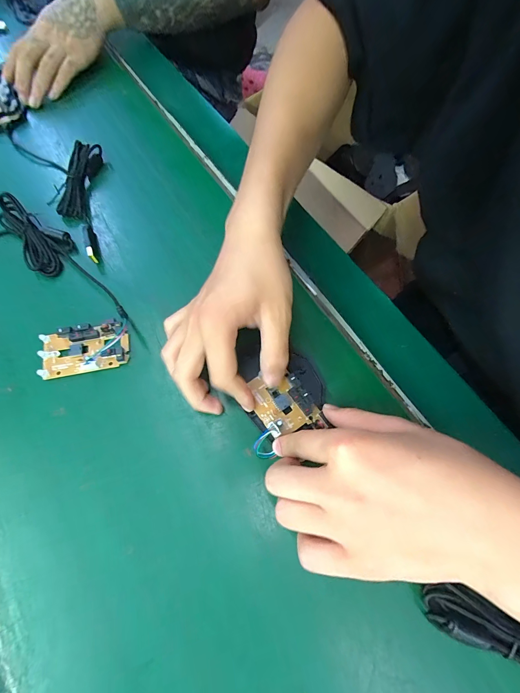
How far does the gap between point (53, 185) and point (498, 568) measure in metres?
0.513

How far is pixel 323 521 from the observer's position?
0.571ft

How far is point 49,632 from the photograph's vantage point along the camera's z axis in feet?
0.692

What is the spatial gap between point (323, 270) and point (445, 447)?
0.197 meters

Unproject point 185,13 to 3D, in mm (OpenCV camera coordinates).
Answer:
(-106, -470, 456)

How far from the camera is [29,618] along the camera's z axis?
21.3 centimetres

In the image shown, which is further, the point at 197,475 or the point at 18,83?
the point at 18,83

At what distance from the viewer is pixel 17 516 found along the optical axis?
0.239 m

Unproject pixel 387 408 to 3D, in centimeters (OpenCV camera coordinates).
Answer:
(11.1, 5.5, 27.6)

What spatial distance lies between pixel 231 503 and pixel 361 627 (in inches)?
5.05

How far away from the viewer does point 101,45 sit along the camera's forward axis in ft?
1.447

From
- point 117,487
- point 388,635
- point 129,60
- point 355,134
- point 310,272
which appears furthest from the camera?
point 129,60

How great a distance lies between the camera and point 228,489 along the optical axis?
282mm

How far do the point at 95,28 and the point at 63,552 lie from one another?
629 millimetres

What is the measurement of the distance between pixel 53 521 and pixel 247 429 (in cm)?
17.8

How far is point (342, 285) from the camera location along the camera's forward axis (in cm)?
31.5

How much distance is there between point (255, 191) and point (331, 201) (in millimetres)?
224

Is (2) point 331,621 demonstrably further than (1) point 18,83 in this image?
No

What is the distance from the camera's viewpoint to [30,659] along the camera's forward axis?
20.4 cm

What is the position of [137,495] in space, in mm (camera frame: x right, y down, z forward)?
(-110, 133, 267)

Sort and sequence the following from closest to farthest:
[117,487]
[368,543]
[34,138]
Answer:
[368,543] < [117,487] < [34,138]

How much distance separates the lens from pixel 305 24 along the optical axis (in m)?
0.268
